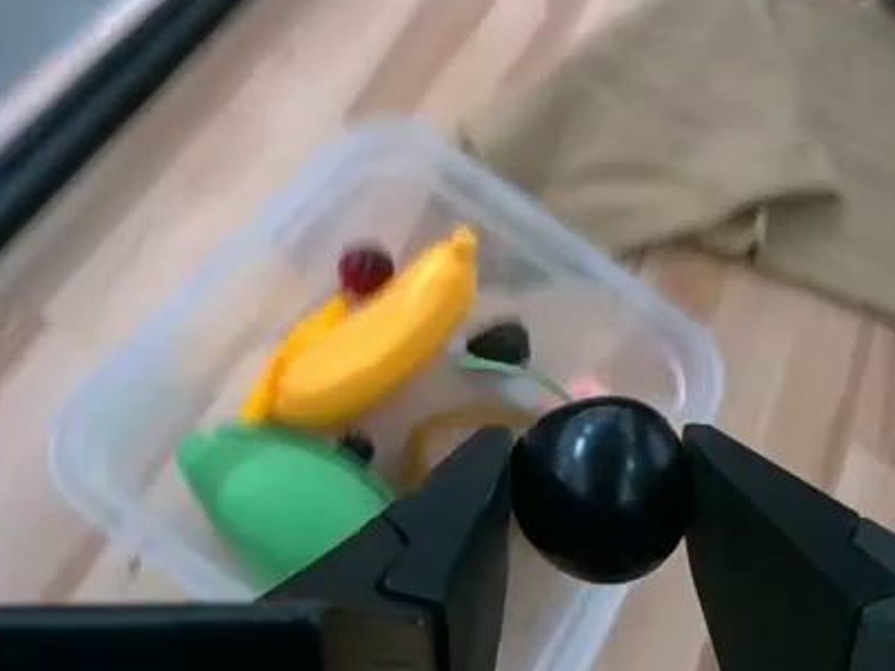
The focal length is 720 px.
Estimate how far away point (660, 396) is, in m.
0.335
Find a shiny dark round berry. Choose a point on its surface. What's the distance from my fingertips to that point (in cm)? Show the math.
Where the fingertips would meet: pixel (608, 463), depth ≈ 11.0 cm
Shiny dark round berry: pixel (598, 489), depth ≈ 9.4 cm
Forward = object depth − fingertip depth = 9.4 − 11.0 = -1.6 cm
Right of the fingertips ≈ -0.3 cm
Down from the fingertips ≈ 0.1 cm
Distance = √(forward² + right² + down²) = √((-1.6)² + (-0.3)² + 0.1²) = 1.6 cm
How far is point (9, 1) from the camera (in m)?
1.241
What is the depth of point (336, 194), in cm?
32.4
